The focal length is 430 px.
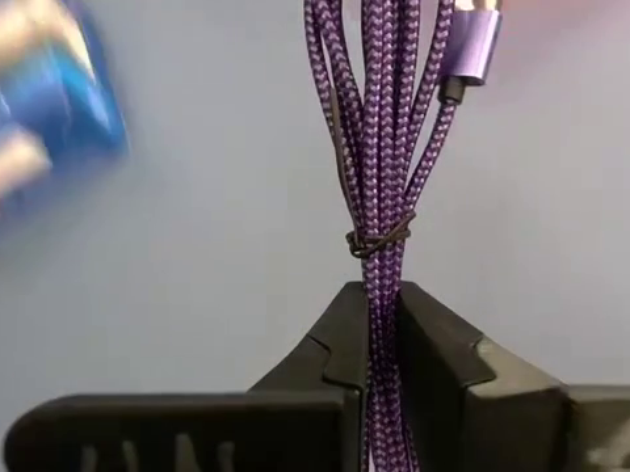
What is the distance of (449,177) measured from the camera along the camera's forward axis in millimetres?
256

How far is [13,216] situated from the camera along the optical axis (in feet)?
1.232

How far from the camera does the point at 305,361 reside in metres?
0.066

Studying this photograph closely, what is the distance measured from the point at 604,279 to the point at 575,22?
175 millimetres

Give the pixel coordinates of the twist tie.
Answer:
[379, 243]

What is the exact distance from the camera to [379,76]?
0.281 feet

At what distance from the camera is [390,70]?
0.086 meters

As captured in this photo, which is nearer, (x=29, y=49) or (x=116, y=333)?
(x=116, y=333)

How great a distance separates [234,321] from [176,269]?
0.061 metres

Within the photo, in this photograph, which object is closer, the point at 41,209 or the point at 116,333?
the point at 116,333

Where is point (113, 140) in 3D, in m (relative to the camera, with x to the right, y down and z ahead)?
(-0.161, -0.077, 0.353)

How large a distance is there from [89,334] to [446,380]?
0.999 feet

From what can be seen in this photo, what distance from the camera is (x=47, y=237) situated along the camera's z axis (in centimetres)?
35.3

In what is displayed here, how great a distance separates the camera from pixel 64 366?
0.306 metres

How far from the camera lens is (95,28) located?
0.435 m

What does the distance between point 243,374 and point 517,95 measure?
242 millimetres

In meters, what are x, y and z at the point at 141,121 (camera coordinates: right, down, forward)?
(-0.144, -0.096, 0.364)

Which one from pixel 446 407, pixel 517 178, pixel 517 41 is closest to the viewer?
pixel 446 407
